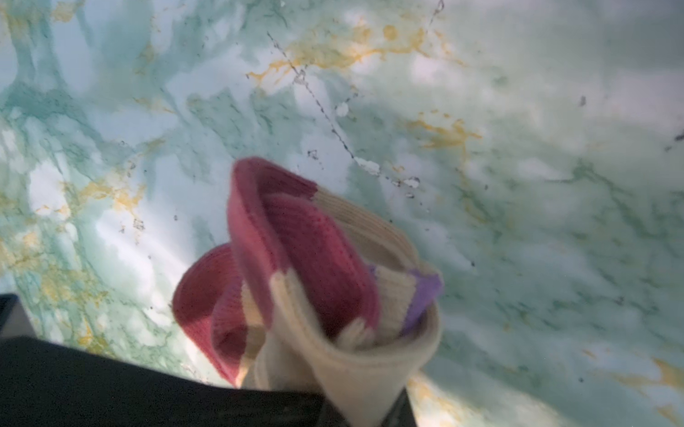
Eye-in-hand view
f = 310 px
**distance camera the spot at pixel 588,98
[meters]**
Approx. 0.081 m

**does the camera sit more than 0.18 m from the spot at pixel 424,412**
No

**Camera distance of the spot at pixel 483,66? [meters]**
Approx. 0.091 m

